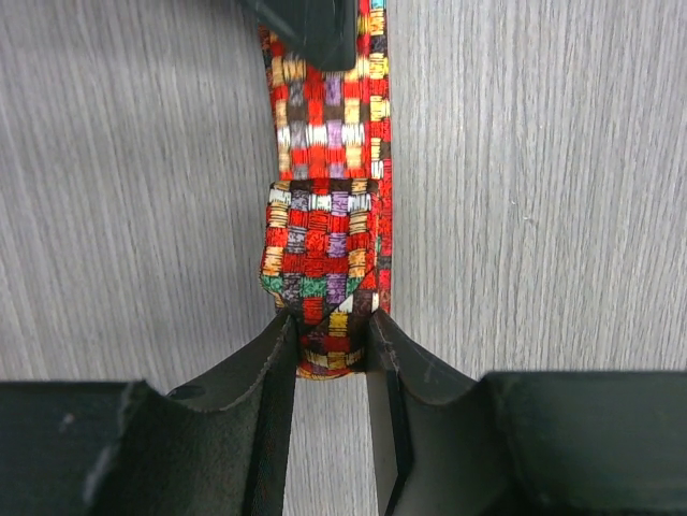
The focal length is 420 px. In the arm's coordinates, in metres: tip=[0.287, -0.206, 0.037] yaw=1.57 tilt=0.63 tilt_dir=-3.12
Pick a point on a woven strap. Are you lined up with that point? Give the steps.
Woven strap: at (325, 271)
Going straight down, the gripper lands at: (335, 312)
Gap right in the image ≈ -0.002 m
Gap up in the image ≈ 0.020 m
Image right, in the arm's axes = (cos(yaw), sin(yaw)) = (cos(1.57), sin(1.57)) = (0.001, 1.000)
Image up, in the arm's axes = (-sin(yaw), cos(yaw)) = (-1.000, 0.001)
Move = gap right * image right + gap up * image up = -0.002 * (0.001, 1.000) + 0.020 * (-1.000, 0.001) = (-0.020, -0.002) m
Target = tip + move = (0.287, -0.206) + (-0.020, -0.002) = (0.267, -0.208) m
Distance to move = sqrt((-0.020)^2 + (-0.002)^2) = 0.02010 m
Lined up (within 0.02 m)? 0.02010 >= 0.02, so no
